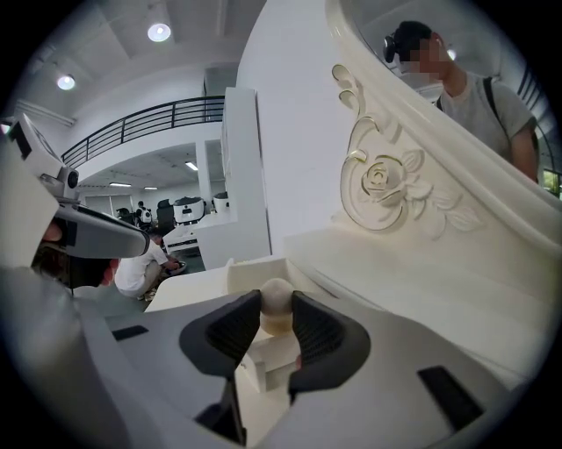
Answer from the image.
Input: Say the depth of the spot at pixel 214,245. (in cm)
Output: About 101.3 centimetres from the camera.
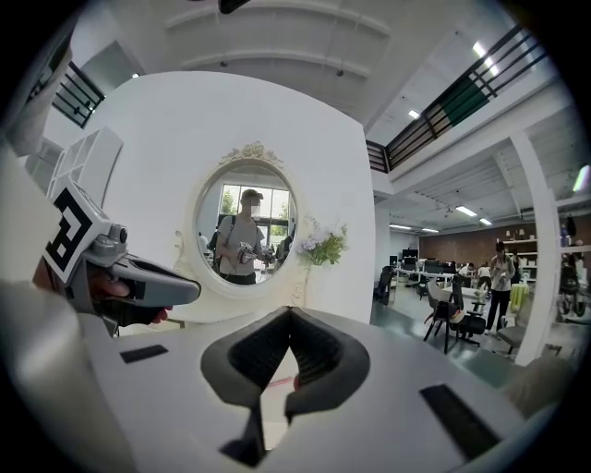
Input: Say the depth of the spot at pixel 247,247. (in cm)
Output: About 58.9 centimetres from the camera.
